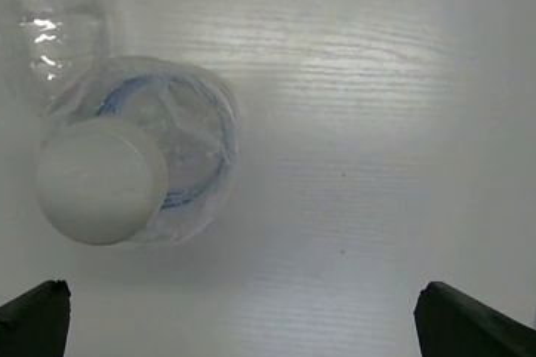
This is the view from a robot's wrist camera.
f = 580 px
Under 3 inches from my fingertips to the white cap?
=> yes
